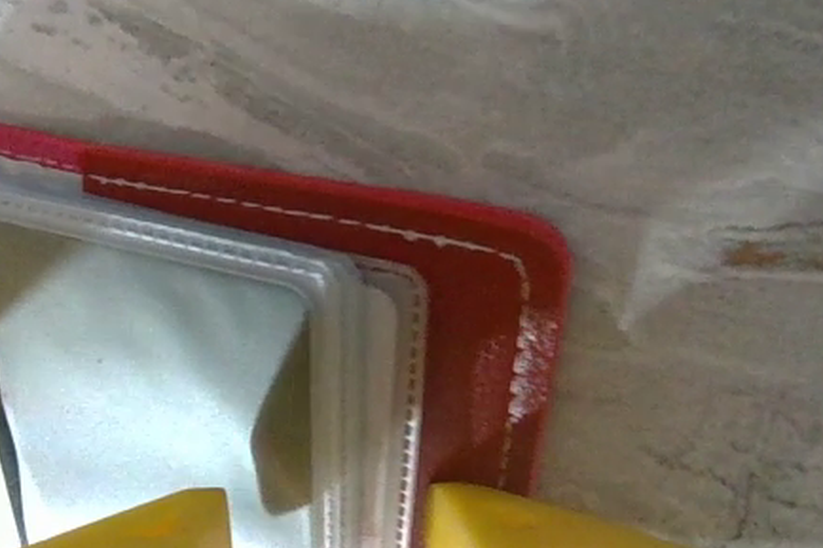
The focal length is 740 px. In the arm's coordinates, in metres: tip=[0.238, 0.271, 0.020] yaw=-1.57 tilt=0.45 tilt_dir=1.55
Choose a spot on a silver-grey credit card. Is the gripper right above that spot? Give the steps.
Silver-grey credit card: at (135, 391)
Going straight down, the gripper lands at: (335, 518)
Error right in the picture ≈ -0.028 m
Error up in the picture ≈ 0.012 m
Picture right, in the arm's axes = (cos(yaw), sin(yaw)) = (cos(-1.57), sin(-1.57)) = (0.001, -1.000)
Picture up, in the arm's axes = (-sin(yaw), cos(yaw)) = (1.000, 0.001)
Move = error right · picture right + error up · picture up = -0.028 · (0.001, -1.000) + 0.012 · (1.000, 0.001) = (0.012, 0.028) m
Goal = tip + move = (0.238, 0.271) + (0.012, 0.028) = (0.250, 0.299) m
Distance to move = √(0.012² + 0.028²) = 0.030 m
Lined up (within 0.02 m)? 0.030 ≥ 0.02, so no
